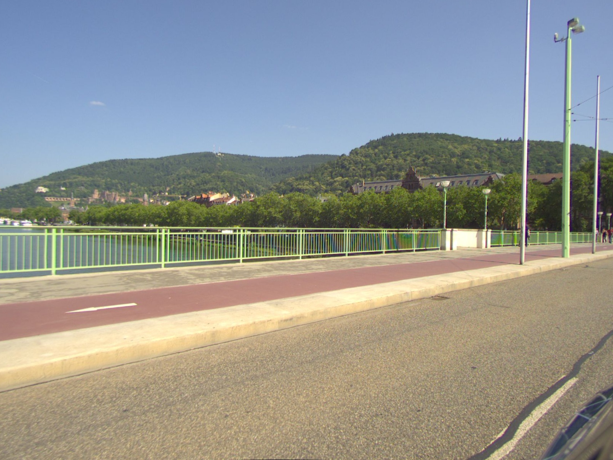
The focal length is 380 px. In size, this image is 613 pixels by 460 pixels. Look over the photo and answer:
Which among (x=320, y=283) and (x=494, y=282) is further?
(x=494, y=282)

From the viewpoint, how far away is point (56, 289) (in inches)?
260

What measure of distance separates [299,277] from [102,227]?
15.7 ft

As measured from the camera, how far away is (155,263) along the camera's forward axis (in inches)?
375

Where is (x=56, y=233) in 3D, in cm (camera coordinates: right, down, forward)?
(-548, 8, 798)

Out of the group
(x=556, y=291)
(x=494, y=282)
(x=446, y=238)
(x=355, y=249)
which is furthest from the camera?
(x=446, y=238)

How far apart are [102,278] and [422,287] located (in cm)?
686

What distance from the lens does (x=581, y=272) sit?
14.0 m

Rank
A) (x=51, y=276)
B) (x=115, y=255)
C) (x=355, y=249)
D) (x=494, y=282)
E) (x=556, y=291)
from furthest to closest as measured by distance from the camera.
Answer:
(x=355, y=249), (x=494, y=282), (x=556, y=291), (x=115, y=255), (x=51, y=276)

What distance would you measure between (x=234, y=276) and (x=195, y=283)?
1148mm

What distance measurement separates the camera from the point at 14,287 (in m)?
6.70

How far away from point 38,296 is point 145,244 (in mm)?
3393

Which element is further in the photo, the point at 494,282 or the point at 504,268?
the point at 504,268

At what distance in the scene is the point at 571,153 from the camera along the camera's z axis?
18712 millimetres

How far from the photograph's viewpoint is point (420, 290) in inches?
328

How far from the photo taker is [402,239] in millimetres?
17564

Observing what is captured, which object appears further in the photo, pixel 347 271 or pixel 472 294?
pixel 347 271

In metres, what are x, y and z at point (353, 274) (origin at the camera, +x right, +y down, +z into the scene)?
(1.19, 1.11, 10.01)

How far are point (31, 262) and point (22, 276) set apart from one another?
439 mm

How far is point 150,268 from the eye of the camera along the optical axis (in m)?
9.47

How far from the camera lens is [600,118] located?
75.0 ft

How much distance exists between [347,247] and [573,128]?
41.7 feet

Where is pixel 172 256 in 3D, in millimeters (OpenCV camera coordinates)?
(-3531, 662, 9780)
